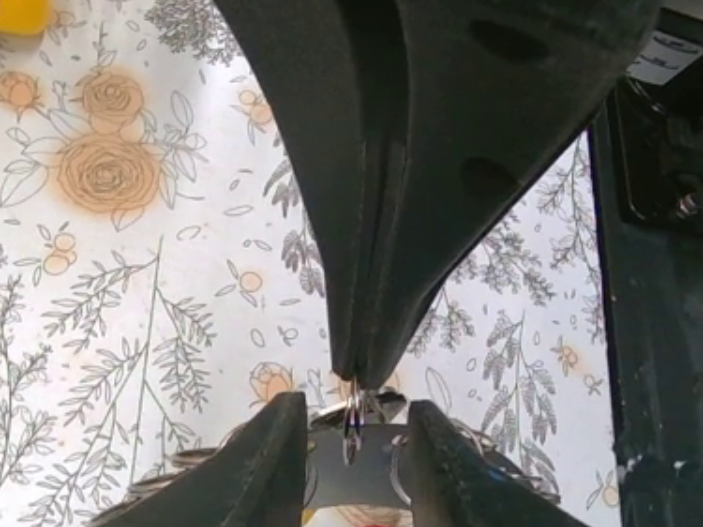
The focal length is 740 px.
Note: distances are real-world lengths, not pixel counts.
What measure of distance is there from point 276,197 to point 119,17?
0.119 m

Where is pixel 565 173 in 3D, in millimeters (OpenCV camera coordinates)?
(112, -47, 387)

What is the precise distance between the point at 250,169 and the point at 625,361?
195mm

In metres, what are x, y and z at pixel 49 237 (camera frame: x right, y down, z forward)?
(-0.121, -0.010, 0.297)

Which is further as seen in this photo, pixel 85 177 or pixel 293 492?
pixel 85 177

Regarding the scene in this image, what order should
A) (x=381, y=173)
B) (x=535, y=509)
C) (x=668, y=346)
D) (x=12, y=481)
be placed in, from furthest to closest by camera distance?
1. (x=668, y=346)
2. (x=12, y=481)
3. (x=381, y=173)
4. (x=535, y=509)

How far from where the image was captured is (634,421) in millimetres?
326

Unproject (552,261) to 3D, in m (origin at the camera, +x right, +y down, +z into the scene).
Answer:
(0.098, -0.001, 0.357)

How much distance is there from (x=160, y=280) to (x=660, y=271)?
0.246 metres

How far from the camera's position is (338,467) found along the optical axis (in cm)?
16.4

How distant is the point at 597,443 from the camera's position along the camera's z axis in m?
0.315

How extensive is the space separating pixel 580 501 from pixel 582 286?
10.6cm

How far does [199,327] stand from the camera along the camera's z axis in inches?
11.60

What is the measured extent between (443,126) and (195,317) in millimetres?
222

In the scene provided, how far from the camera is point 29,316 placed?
28.0cm

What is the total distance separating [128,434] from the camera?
267 millimetres

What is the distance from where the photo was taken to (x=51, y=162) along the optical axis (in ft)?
1.030

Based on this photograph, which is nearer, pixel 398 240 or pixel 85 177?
pixel 398 240

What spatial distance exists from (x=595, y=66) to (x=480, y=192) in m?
0.037

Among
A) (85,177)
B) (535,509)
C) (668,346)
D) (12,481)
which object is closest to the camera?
(535,509)

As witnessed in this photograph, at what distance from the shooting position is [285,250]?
12.69 inches

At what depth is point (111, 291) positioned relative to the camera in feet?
0.960
